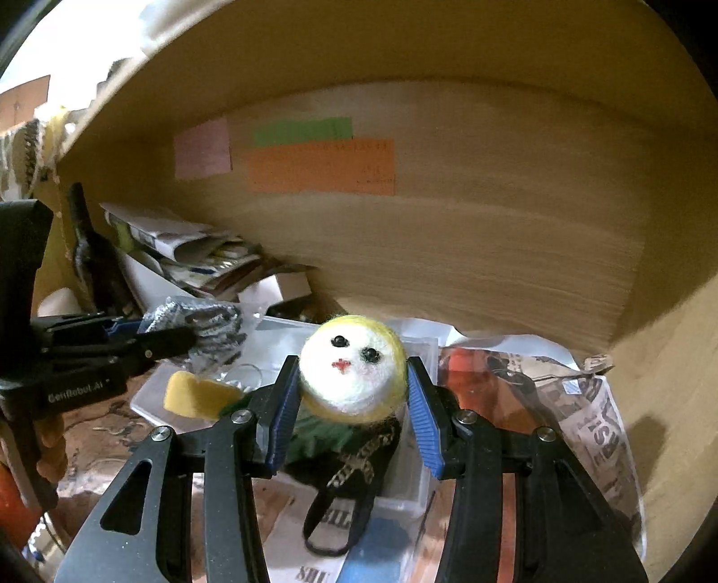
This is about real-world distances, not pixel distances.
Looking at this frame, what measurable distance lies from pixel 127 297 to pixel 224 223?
0.19m

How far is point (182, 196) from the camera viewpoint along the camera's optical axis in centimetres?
40.3

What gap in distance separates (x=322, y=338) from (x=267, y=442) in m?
0.05

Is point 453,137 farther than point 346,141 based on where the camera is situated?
No

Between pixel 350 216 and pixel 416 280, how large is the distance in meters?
0.11

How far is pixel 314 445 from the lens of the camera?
15.0cm

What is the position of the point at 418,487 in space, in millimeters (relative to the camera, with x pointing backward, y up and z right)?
(-139, -118, 41)

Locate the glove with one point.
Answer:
(211, 323)

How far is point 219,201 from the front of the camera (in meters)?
0.38

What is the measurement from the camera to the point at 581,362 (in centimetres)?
26.4

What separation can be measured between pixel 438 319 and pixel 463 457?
288 mm

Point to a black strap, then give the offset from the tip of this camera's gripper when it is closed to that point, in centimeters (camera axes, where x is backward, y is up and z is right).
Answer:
[341,516], offset (-4.6, -14.3, -1.0)

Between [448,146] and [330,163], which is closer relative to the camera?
[448,146]

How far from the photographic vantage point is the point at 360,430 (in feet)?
0.54

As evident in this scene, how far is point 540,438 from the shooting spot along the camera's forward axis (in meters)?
0.06

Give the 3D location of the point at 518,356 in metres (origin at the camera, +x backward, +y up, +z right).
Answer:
(-0.315, -0.078, 0.219)

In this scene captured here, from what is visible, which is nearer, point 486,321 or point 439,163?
point 439,163

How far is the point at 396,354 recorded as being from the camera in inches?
4.35

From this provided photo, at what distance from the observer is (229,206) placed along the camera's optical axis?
1.240ft
